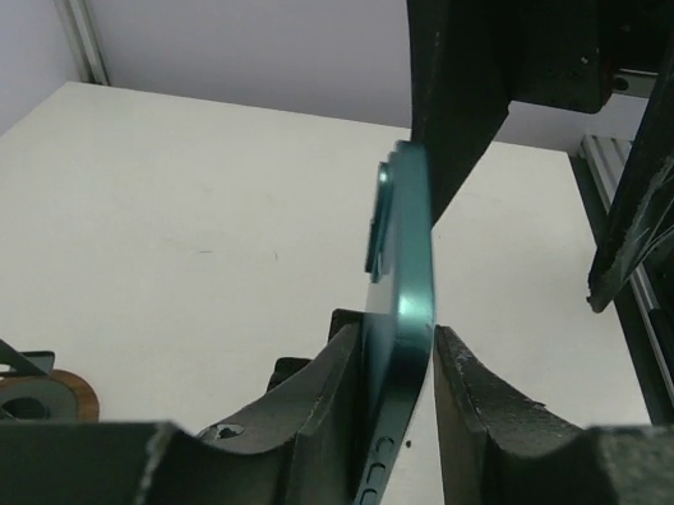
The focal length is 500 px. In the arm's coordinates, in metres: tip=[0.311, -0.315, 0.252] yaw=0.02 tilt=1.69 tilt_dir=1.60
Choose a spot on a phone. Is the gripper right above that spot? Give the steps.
Phone: pixel (404, 315)
Where the gripper would land: (396, 337)
Gap right in the image ≈ -0.004 m
Gap up in the image ≈ -0.030 m (measured parallel to the ground, though from here the point appears above the landing spot)
Image right, in the arm's axes = (cos(yaw), sin(yaw)) = (cos(0.02), sin(0.02)) = (1.000, 0.020)
Image up, in the arm's axes = (-sin(yaw), cos(yaw)) = (-0.020, 1.000)
Move = gap right * image right + gap up * image up = -0.004 * (1.000, 0.020) + (-0.030) * (-0.020, 1.000) = (-0.003, -0.030) m
Target = tip + move = (0.311, -0.315) + (-0.003, -0.030) = (0.308, -0.345) m
Distance to move = sqrt((-0.003)^2 + (-0.030)^2) = 0.030 m
Lined up (within 0.02 m)? 0.030 >= 0.02, so no
